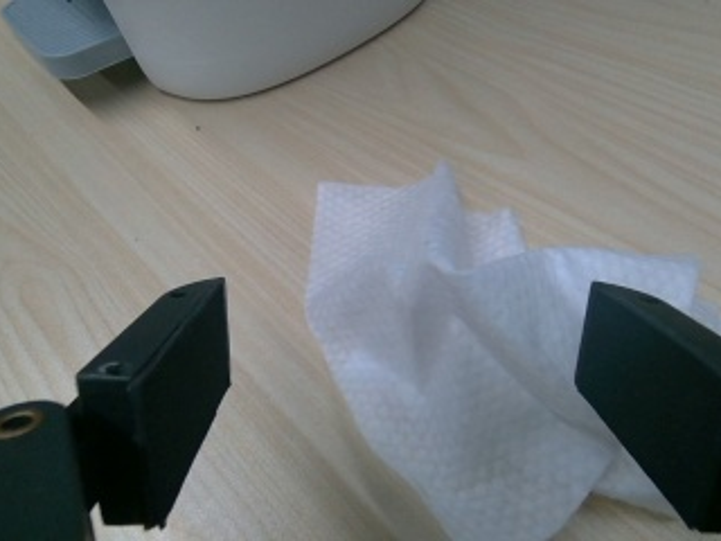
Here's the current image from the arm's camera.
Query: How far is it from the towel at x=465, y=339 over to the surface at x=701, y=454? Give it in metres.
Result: 0.07
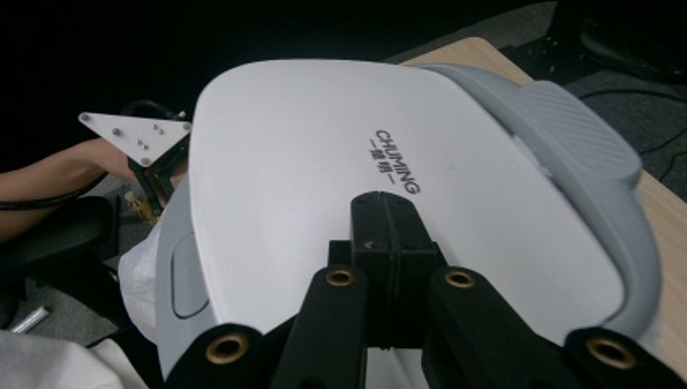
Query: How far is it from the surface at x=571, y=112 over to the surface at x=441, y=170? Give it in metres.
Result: 0.07
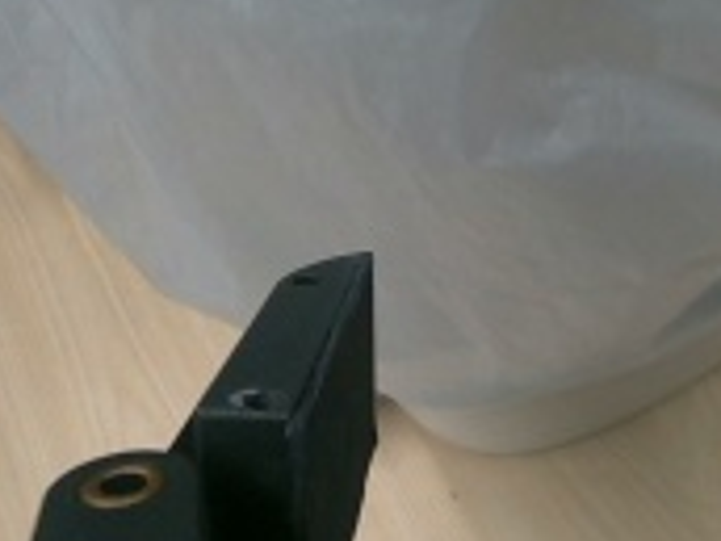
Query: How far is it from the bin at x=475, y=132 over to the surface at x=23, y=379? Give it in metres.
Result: 0.31
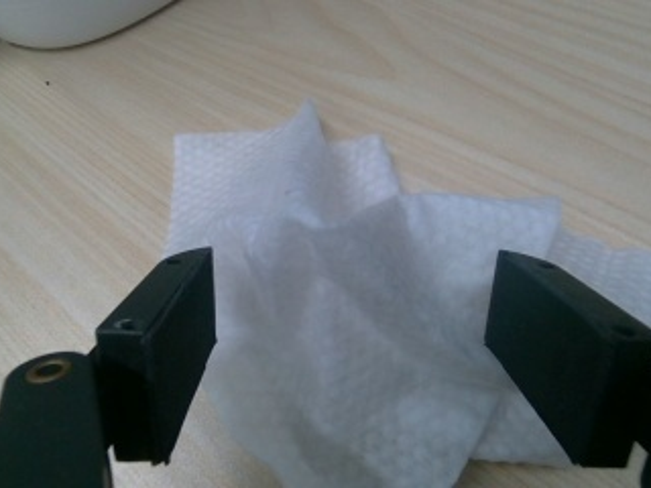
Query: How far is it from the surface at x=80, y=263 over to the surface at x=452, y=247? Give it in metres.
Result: 0.11
